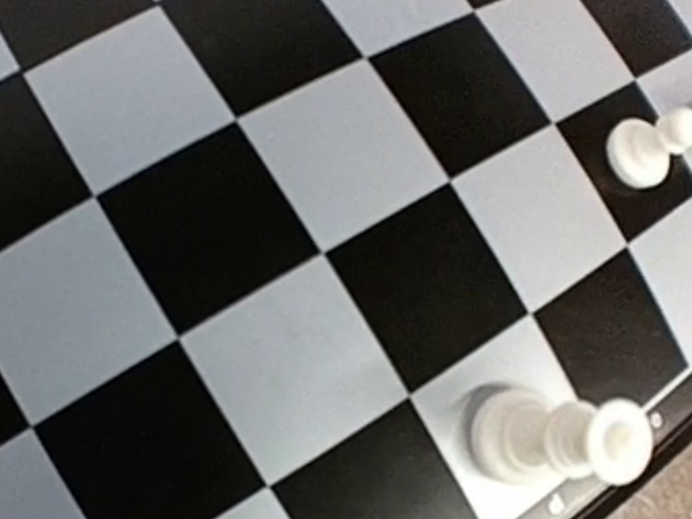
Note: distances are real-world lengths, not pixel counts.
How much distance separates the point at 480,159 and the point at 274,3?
5.5 centimetres

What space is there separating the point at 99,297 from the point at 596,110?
0.388 feet

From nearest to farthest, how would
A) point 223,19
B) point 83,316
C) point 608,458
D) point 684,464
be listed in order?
point 608,458 → point 83,316 → point 223,19 → point 684,464

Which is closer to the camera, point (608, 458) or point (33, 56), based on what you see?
point (608, 458)

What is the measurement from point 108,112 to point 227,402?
0.201 ft

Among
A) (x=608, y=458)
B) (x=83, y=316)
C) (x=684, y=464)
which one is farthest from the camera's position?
(x=684, y=464)

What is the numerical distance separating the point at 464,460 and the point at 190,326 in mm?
58

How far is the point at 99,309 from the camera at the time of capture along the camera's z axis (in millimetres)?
120

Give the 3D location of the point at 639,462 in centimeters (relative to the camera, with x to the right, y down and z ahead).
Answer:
(4.6, 2.9, 9.7)

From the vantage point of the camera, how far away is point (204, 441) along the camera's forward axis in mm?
119

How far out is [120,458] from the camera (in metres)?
0.115

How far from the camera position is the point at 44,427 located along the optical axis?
0.113m

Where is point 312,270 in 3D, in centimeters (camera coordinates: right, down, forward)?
(-0.6, 0.2, 13.1)

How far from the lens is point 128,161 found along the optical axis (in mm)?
128

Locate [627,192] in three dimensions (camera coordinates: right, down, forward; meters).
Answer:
(0.065, -0.017, 0.154)

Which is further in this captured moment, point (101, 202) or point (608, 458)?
point (101, 202)

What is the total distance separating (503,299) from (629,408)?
45 mm

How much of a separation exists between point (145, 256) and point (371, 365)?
4.7 cm

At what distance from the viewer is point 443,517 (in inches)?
4.96

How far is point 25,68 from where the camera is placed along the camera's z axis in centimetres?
12.8

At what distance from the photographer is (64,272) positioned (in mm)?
120

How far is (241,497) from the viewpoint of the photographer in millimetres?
118

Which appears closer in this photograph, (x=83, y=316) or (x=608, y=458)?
(x=608, y=458)
